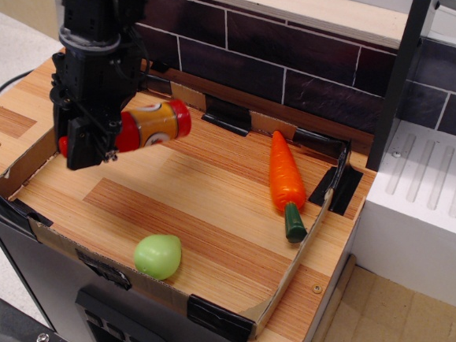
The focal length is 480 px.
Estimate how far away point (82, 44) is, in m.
0.31
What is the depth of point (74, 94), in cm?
33.8
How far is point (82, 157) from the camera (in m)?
0.36
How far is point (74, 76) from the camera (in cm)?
33.1
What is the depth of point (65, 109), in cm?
36.3
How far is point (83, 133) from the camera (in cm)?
34.1
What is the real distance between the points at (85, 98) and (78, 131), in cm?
2.3
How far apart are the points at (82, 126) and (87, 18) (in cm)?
7.7
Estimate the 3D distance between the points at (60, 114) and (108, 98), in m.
0.05
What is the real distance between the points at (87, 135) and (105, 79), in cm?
4.3
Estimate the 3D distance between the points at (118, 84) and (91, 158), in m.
0.07
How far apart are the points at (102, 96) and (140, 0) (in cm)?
7.3
